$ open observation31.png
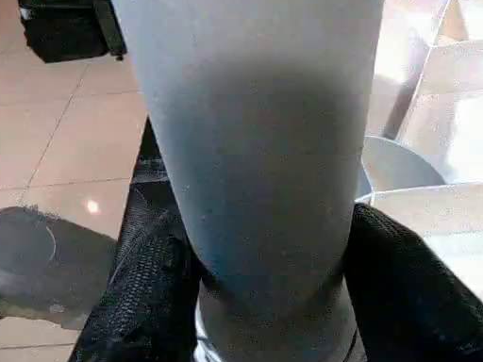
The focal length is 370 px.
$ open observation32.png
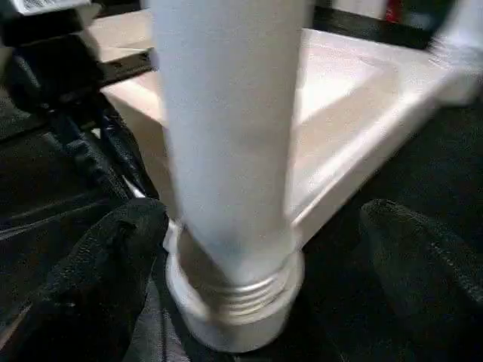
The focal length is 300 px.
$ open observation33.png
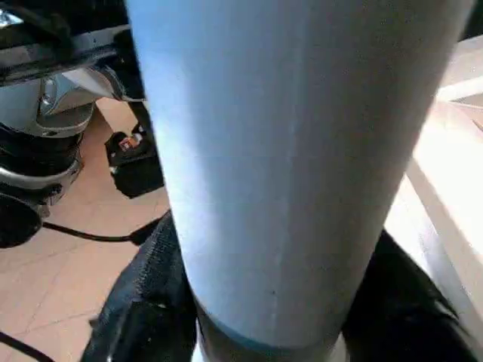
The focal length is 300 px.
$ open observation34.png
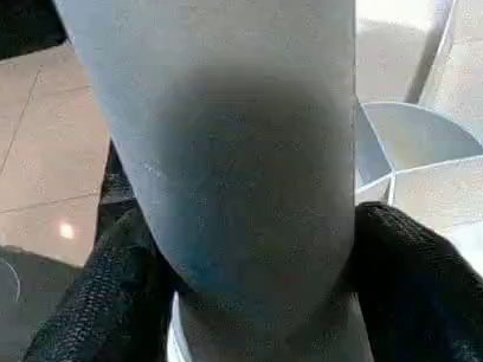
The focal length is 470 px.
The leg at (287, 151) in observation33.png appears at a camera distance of 4.3 cm.
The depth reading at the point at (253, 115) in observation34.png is 6.2 cm.
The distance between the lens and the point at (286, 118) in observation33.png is 4.0 cm.
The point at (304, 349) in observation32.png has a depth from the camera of 15.1 cm.
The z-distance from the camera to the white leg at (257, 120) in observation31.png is 5.9 cm.
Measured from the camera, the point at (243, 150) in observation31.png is 6.2 cm away.
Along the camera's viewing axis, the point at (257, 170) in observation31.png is 6.4 cm out.
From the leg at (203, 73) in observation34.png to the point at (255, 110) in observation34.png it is 0.8 cm.
